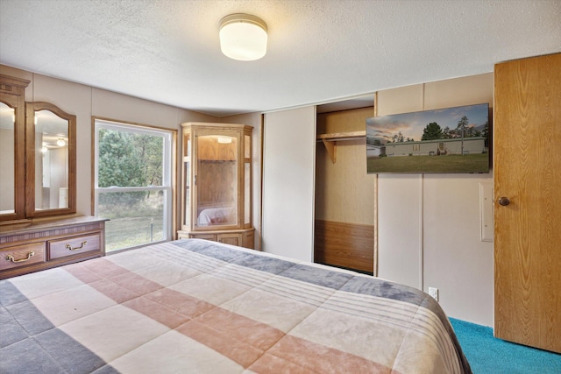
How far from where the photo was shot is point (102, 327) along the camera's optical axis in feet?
3.28

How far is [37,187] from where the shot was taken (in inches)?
95.6

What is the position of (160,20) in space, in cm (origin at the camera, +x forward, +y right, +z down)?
(160, -70, -98)

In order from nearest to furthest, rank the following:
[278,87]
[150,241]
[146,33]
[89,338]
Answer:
[89,338] < [146,33] < [278,87] < [150,241]

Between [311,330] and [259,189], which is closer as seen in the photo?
[311,330]

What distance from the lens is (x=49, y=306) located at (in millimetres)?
1130

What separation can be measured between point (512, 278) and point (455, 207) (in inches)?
27.3

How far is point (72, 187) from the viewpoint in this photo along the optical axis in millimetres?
2682

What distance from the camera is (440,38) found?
1.79 metres

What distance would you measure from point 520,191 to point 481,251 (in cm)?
63

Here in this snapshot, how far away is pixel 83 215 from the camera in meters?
2.78

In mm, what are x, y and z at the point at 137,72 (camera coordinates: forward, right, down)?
(2402, -1266, -1014)

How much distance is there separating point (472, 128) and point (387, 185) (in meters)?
0.90

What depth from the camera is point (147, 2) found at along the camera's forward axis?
1.44 m

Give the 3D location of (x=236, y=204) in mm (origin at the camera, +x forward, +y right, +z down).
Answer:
(3814, -621, 246)

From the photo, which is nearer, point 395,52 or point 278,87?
point 395,52

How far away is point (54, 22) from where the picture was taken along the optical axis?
64.3 inches

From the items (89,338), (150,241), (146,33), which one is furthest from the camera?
(150,241)

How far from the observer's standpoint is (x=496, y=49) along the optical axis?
6.39ft

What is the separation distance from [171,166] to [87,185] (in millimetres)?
1018

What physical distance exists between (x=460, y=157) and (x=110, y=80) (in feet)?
10.9

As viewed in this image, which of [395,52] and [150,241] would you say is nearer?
[395,52]

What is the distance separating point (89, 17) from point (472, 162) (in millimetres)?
2995
